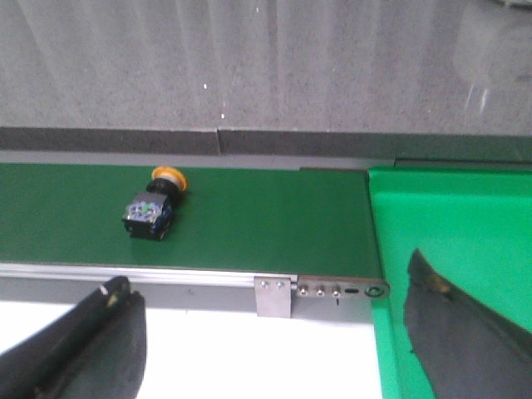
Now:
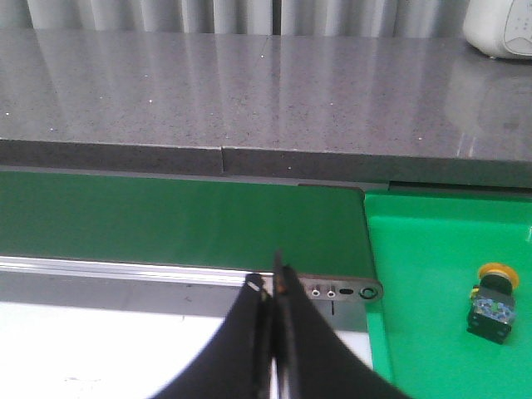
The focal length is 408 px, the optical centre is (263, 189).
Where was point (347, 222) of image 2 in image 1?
[352, 212]
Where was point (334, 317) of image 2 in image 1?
[338, 307]
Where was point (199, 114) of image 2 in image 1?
[191, 87]
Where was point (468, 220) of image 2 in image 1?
[477, 196]
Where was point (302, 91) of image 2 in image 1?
[301, 53]
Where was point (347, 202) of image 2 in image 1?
[352, 188]
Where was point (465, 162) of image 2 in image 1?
[476, 138]
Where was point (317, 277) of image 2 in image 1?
[322, 278]
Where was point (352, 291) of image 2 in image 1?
[357, 290]
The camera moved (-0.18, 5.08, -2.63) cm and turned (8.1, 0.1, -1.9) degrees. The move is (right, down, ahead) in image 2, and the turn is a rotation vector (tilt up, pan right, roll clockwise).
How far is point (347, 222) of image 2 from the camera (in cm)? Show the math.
Same point in image 1: (352, 212)
Lens distortion: small
Without the rotation = (352, 212) rotated by (-8.1, -0.1, 1.9) degrees = (351, 274)
Disparity in y = 274 - 222 = 52 px
Pixels from centre = 274 - 189 = 85 px
Depth = (focal length × move down - pixels from centre × move ahead) / disparity = (408 × 5.08 - 85 × (-2.63)) / 52 = (2072.64 - (-223.55)) / 52 = 2296.19 / 52 = 44.2 cm
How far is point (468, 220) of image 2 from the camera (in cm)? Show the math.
Same point in image 1: (477, 196)
Lens distortion: small
Without the rotation = (477, 196) rotated by (-8.1, -0.1, 1.9) degrees = (478, 261)
Disparity in y = 261 - 220 = 41 px
Pixels from centre = 261 - 189 = 72 px
Depth = (focal length × move down - pixels from centre × move ahead) / disparity = (408 × 5.08 - 72 × (-2.63)) / 41 = (2072.64 - (-189.36)) / 41 = 2262 / 41 = 55.2 cm
